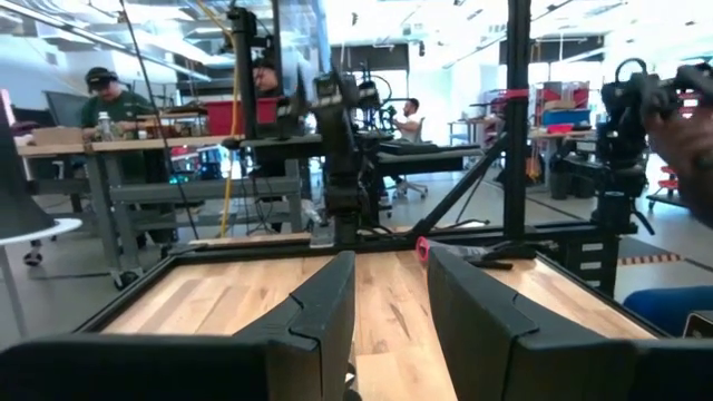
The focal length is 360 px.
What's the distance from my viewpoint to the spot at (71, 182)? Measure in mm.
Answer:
2897 mm from the camera.
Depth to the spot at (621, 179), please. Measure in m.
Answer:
0.762 m from the camera.
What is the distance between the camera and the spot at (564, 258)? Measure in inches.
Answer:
About 31.2 in from the camera.
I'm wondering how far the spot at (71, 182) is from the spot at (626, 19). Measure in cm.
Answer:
Best guess: 659.4 cm.
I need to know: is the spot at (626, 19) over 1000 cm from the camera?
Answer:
no
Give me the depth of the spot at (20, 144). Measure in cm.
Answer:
It's about 227.0 cm away.
